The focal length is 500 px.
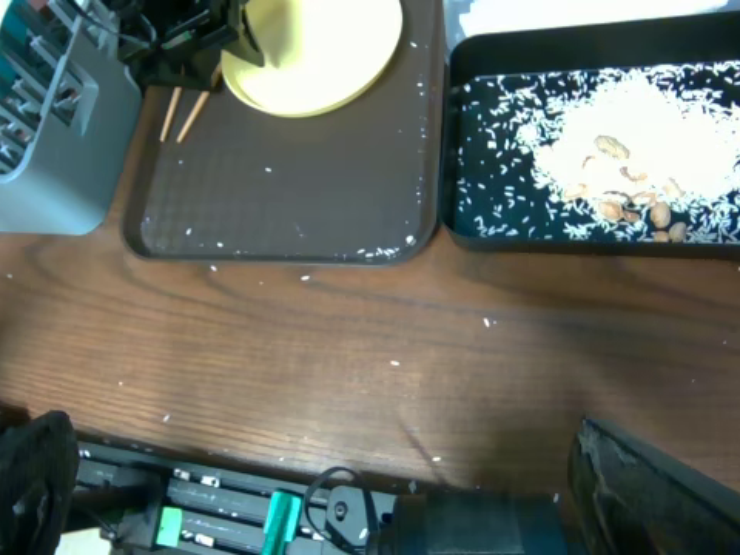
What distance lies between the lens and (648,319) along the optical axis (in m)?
0.36

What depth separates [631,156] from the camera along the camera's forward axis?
39.9 cm

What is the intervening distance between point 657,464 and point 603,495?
1.5 centimetres

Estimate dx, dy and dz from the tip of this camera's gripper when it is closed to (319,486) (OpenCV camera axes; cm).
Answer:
(-2.6, 11.7, 26.6)

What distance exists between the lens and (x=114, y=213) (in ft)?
1.58

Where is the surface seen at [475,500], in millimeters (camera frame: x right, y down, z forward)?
(44, 95, 219)

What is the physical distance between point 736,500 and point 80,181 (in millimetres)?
514

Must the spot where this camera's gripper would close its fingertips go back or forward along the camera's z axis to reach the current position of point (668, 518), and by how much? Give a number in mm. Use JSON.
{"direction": "back", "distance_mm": 20}

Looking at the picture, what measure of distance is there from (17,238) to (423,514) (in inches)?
19.99

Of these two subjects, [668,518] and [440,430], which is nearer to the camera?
[668,518]

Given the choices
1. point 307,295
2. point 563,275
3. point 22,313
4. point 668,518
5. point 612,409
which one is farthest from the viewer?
point 22,313

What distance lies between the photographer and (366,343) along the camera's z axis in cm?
39.1

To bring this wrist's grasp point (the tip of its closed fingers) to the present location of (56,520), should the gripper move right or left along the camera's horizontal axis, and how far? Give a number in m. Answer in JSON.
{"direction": "left", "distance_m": 0.045}

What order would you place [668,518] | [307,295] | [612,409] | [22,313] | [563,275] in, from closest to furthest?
1. [668,518]
2. [612,409]
3. [563,275]
4. [307,295]
5. [22,313]

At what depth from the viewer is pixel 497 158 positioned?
1.381 ft

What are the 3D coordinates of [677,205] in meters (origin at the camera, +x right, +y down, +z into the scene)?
(0.218, -0.051, 0.380)

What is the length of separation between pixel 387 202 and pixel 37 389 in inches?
14.26

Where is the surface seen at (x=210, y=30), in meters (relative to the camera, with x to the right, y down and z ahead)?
(-0.130, -0.201, 0.391)

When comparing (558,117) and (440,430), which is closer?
(440,430)

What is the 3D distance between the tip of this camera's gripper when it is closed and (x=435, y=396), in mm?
285

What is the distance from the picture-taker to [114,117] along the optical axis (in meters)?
0.49

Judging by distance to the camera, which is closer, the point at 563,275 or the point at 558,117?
the point at 563,275

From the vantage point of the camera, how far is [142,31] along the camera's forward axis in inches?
14.93

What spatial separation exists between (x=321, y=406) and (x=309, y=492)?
0.06 metres

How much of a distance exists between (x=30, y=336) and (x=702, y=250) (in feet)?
1.85

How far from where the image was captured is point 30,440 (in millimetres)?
77

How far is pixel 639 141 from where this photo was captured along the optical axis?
403mm
